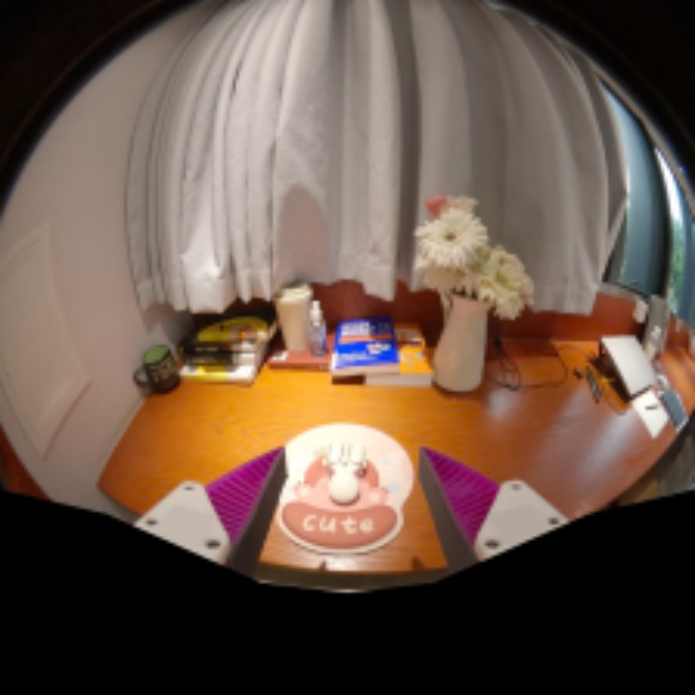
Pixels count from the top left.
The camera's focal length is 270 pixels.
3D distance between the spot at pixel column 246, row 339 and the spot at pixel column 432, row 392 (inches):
17.4
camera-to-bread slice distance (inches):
Can't see any bread slice.
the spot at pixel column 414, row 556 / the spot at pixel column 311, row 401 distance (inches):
14.4
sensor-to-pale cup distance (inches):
23.9
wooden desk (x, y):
column 529, row 435
